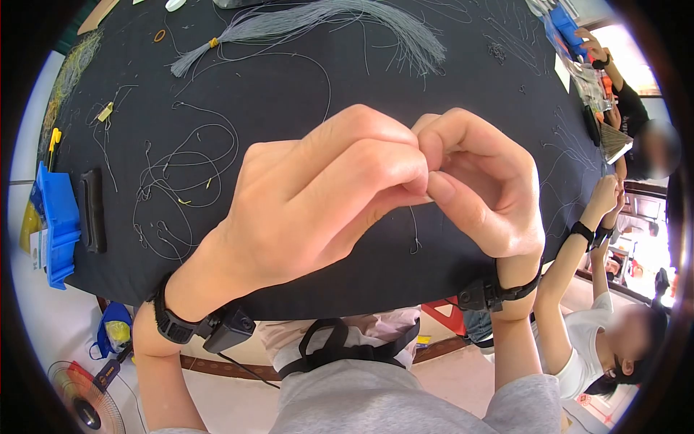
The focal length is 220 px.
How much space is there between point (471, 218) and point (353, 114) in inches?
2.68

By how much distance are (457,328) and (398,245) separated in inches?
26.63

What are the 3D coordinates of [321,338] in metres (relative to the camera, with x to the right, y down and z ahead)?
(-0.048, 0.227, 0.371)

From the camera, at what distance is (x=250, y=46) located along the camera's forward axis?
0.156 m

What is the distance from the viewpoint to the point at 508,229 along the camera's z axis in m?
0.093

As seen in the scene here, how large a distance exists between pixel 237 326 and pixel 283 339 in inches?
10.59

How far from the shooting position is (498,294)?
0.600ft

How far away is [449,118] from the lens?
0.294ft

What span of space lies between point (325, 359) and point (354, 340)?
0.066m

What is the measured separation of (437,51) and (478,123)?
0.590 ft

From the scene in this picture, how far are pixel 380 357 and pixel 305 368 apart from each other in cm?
13.9

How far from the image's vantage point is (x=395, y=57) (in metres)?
0.181

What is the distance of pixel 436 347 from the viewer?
1.134m

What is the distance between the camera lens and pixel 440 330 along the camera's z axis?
116.7 centimetres

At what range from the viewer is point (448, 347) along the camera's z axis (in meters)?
1.113

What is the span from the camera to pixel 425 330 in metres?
1.123

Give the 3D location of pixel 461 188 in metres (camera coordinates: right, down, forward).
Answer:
(0.053, -0.014, 0.092)

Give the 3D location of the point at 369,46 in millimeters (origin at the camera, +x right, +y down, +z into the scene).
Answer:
(23, -175, 175)
